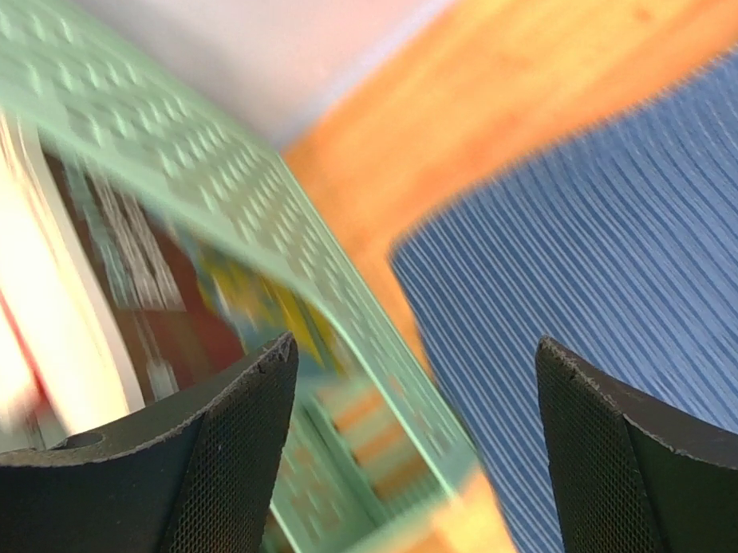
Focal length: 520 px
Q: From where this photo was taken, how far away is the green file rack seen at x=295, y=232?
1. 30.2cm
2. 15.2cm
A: 1
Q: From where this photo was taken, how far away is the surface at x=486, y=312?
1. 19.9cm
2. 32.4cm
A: 2
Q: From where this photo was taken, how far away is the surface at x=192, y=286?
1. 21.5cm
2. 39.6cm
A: 1
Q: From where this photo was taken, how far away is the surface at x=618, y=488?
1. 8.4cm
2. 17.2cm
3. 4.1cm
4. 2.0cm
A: 1
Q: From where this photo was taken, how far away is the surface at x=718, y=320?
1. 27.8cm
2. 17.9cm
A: 1
